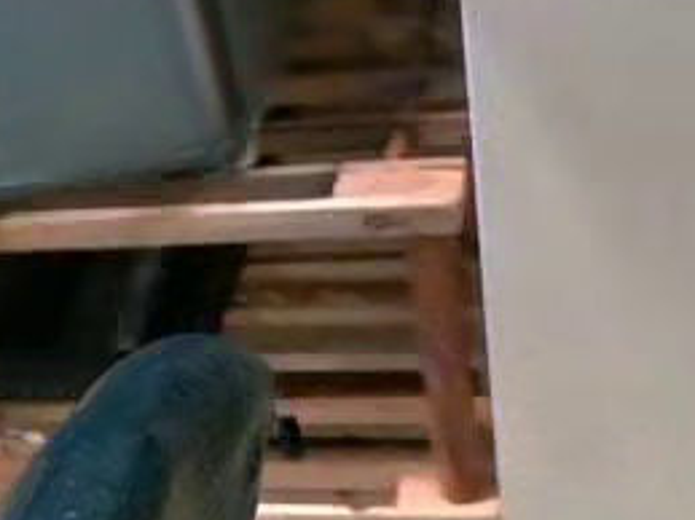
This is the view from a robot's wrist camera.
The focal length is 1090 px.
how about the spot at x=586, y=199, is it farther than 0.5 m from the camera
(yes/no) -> no
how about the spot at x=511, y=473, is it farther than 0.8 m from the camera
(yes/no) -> no
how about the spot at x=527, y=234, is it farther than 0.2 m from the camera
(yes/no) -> yes
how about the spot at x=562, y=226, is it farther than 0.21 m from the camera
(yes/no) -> yes
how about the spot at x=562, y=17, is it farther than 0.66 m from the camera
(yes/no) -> no
